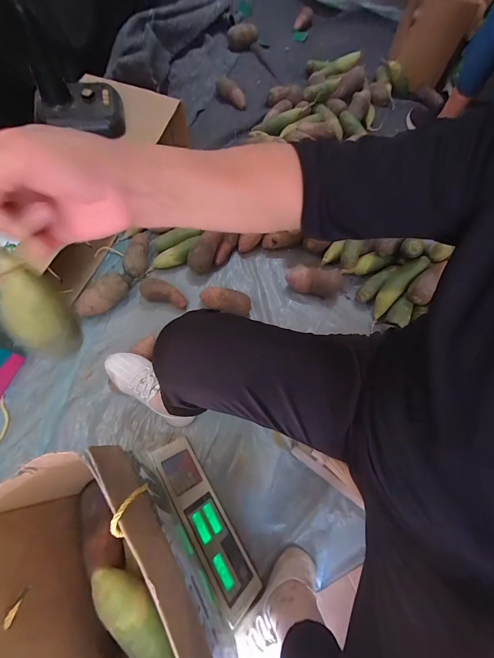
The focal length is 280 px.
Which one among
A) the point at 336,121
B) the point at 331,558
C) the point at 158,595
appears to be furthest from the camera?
the point at 336,121

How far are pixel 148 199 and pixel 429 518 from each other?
385 millimetres

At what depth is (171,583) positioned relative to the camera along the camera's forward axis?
0.326 m

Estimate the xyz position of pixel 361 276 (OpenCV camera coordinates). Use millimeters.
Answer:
(360, -165, 881)

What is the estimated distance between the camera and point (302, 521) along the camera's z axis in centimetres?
62.7

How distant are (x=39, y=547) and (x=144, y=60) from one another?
1.635 m

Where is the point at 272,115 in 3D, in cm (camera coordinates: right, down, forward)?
(9.8, -83.4, 109.4)

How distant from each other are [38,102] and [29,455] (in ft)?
3.263

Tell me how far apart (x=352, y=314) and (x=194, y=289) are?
48.1 centimetres

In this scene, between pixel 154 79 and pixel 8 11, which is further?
pixel 154 79

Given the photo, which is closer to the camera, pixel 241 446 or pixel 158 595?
pixel 158 595

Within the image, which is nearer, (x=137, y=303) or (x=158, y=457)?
(x=158, y=457)

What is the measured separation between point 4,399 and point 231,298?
62.1 centimetres

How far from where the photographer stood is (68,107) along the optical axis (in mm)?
852

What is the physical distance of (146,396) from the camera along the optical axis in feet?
2.016

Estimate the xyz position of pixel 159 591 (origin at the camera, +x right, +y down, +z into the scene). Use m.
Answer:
(-0.091, 0.273, 0.292)

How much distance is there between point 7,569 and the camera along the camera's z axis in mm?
322

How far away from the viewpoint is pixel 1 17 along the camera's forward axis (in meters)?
0.678

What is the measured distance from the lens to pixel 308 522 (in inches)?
24.66

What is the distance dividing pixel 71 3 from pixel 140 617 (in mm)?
1207

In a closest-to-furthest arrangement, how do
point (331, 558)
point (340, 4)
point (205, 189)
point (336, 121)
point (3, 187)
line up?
point (3, 187) < point (205, 189) < point (331, 558) < point (336, 121) < point (340, 4)

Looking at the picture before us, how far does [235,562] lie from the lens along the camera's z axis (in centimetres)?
56.7

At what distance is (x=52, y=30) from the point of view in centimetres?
63.6
